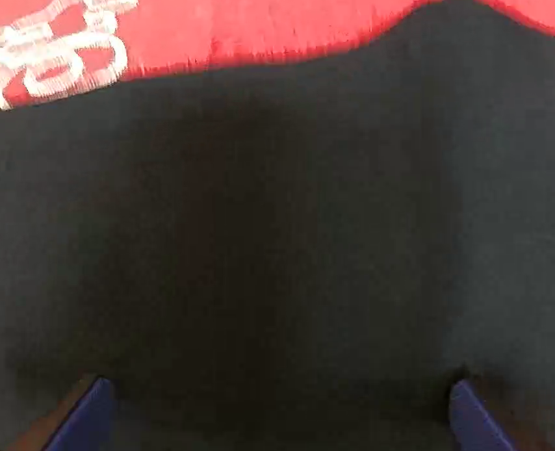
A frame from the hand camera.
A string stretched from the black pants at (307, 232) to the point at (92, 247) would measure 71 mm.
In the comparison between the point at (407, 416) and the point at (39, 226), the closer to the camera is the point at (407, 416).
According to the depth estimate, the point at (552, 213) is 116 mm from the camera.
